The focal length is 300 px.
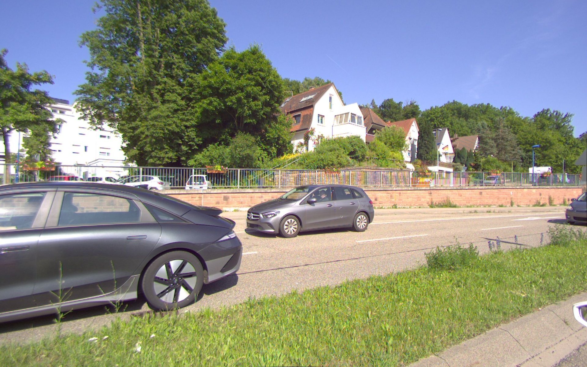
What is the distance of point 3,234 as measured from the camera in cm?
277

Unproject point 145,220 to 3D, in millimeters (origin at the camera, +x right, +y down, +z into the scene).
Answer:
(-1783, 393, 3575)

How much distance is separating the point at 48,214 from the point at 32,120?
14.6 metres

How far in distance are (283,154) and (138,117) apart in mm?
13842

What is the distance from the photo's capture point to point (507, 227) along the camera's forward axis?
11085mm

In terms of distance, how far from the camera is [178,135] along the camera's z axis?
29.5 m

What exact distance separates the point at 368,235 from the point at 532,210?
53.3 ft

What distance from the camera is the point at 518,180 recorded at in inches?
969

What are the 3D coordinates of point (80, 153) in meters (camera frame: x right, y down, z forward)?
(-33.59, -4.86, 47.02)

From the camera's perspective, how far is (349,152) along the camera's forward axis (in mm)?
27350

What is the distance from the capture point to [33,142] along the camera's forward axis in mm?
37102

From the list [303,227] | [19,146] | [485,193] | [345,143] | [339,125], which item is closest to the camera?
[303,227]

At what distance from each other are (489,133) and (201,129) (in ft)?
219

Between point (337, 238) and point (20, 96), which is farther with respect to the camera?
point (20, 96)

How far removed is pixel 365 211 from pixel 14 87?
48.9 ft

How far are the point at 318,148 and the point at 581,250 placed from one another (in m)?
20.3

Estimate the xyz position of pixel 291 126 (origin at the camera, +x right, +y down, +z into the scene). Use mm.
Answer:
(-460, -6118, 32129)

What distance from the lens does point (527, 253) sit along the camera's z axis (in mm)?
5827

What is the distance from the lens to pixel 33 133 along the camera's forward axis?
13576 mm

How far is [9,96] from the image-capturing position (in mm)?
13569

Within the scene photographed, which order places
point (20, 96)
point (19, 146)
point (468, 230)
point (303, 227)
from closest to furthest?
point (303, 227) → point (468, 230) → point (20, 96) → point (19, 146)

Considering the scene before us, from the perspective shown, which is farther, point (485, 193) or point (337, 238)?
point (485, 193)

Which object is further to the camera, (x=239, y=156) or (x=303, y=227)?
(x=239, y=156)
